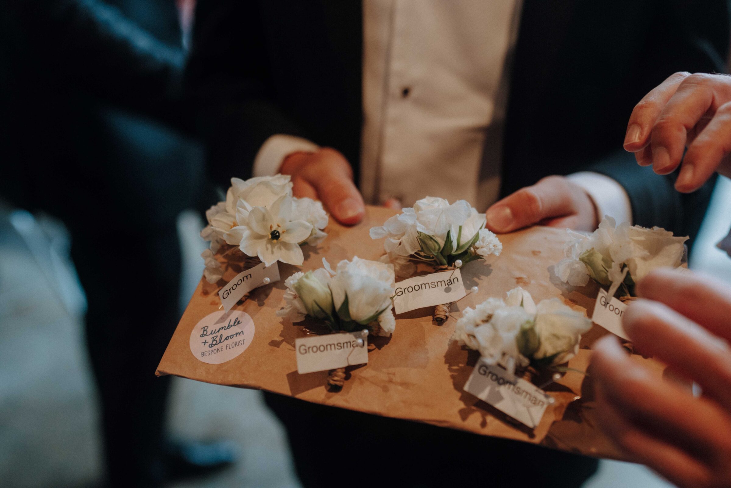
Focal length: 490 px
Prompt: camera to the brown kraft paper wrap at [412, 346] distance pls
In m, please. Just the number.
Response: 0.335

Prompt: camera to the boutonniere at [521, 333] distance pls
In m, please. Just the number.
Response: 0.292

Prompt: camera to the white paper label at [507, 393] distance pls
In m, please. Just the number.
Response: 0.299

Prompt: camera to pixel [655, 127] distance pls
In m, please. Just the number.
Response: 0.307

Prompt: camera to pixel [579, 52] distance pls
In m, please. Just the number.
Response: 0.451

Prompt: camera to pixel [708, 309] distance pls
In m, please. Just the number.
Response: 0.247

